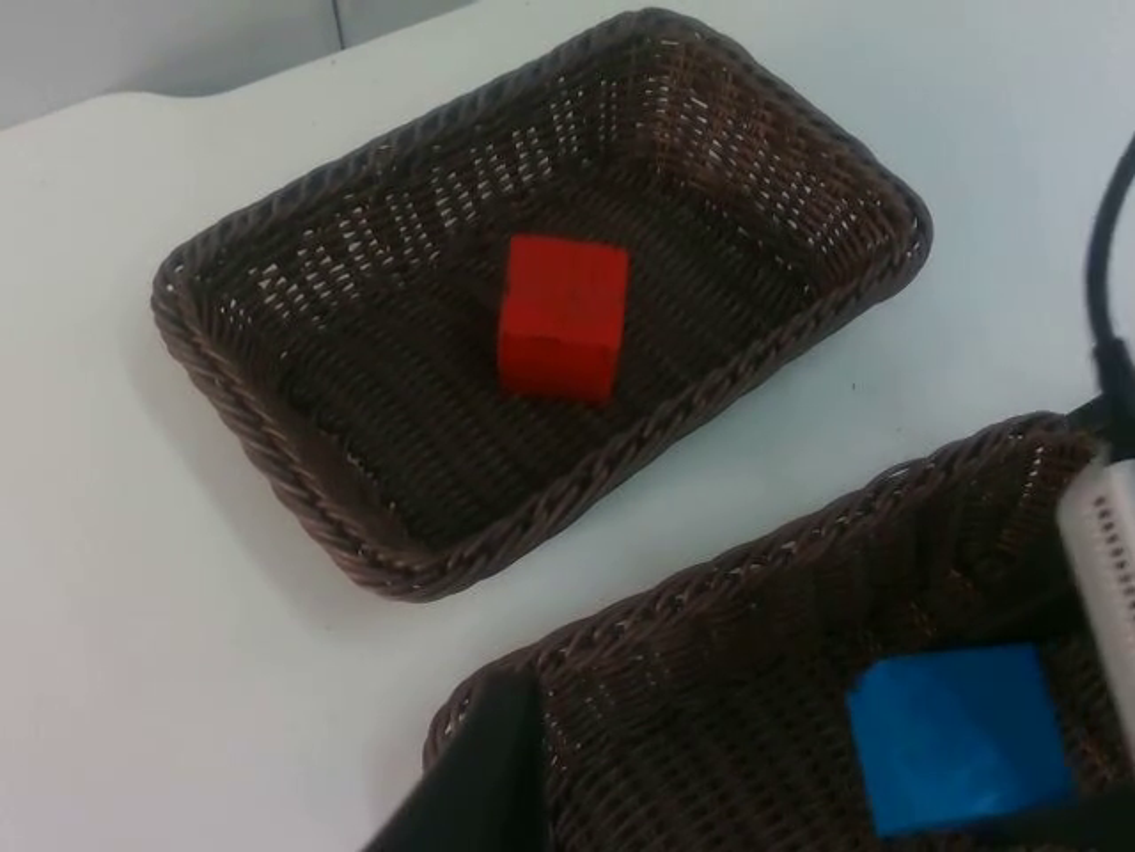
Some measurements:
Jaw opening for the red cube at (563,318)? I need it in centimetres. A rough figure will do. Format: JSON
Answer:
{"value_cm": 5}
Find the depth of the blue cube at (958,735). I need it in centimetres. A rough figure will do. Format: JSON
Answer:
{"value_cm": 35}
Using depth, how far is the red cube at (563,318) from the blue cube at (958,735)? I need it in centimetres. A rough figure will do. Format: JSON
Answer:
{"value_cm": 21}
